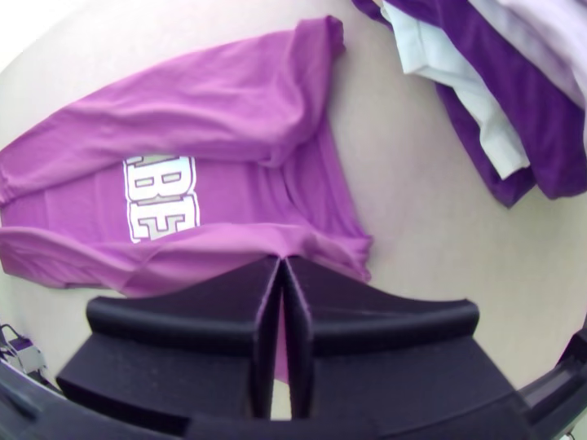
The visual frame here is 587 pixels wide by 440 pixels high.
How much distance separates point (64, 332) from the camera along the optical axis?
31.7 centimetres

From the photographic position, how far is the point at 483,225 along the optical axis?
0.673ft

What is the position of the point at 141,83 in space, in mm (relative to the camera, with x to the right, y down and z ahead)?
(-160, -139, 236)

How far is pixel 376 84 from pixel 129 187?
0.263m

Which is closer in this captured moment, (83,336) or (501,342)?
(501,342)

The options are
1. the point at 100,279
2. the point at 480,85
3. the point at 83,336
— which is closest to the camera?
the point at 480,85

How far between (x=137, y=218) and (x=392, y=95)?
27.3 centimetres

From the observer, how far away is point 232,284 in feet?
0.216

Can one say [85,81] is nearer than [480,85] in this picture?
No

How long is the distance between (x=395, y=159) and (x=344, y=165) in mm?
43

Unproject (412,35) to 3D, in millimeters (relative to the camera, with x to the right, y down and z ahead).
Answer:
(88, -130, 157)

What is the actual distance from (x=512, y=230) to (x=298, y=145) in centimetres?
21.2

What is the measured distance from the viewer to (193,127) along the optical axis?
0.761ft

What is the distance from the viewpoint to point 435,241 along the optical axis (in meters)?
0.215

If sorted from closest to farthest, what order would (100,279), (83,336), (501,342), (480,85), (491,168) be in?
1. (480,85)
2. (491,168)
3. (501,342)
4. (100,279)
5. (83,336)

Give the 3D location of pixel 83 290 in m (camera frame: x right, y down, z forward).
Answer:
(-0.274, 0.103, 0.286)

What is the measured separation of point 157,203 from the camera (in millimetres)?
253

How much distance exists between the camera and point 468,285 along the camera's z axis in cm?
21.2

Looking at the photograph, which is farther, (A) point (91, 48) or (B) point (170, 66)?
(A) point (91, 48)

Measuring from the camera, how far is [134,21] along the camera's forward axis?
244 mm

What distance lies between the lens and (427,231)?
215 mm

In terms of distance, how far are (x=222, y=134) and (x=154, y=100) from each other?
0.091 meters

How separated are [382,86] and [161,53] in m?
0.235
